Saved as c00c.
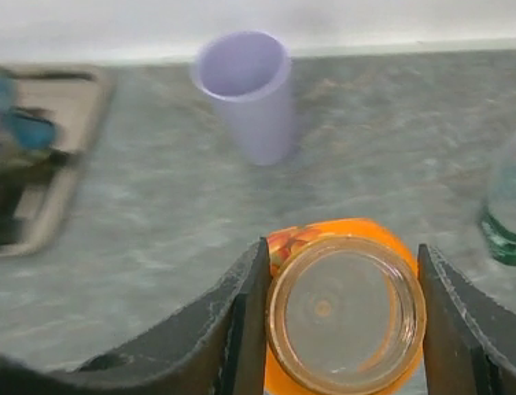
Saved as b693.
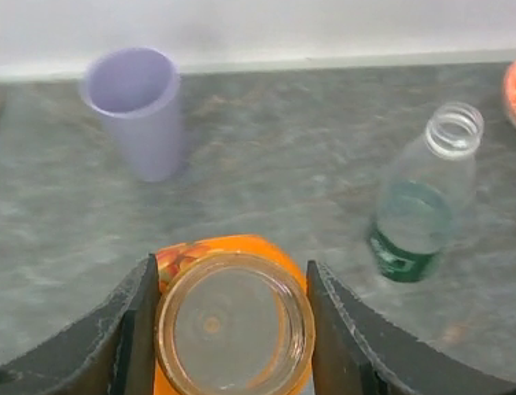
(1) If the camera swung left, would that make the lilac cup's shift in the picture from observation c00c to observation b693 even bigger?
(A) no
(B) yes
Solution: A
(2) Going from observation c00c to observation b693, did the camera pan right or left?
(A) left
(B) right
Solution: B
